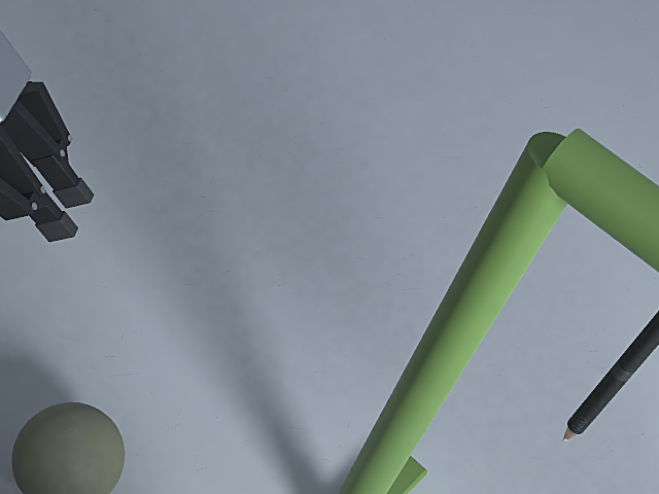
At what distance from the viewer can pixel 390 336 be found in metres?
0.770

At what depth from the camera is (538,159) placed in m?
0.382

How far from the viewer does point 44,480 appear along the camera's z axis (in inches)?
22.61

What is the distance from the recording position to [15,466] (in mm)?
586

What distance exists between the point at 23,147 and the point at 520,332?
0.414m

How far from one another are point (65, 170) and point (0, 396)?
0.157m

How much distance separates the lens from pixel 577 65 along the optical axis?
107.5cm

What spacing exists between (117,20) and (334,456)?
18.96 inches

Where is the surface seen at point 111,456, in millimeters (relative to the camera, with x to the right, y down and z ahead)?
(-130, 125, 591)

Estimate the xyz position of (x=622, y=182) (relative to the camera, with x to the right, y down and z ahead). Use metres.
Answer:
(0.110, -0.024, 0.367)

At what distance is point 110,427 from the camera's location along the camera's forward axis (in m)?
0.601

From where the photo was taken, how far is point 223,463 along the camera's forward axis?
666mm

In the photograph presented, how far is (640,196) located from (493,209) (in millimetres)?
67

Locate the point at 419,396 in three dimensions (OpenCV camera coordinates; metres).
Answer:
(0.046, 0.076, 0.500)

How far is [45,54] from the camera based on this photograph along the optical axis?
2.891 feet

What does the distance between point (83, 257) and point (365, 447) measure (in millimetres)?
297

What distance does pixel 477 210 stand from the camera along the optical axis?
2.910ft
